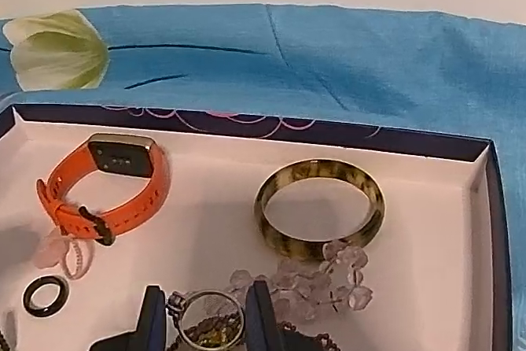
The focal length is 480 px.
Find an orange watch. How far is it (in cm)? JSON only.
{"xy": [114, 153], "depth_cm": 26.5}
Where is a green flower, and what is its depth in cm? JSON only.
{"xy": [57, 50], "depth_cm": 40.8}
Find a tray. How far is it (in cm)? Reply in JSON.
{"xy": [428, 342], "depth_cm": 16.4}
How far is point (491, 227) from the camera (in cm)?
17.6
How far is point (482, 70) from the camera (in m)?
0.266
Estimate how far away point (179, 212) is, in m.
0.242
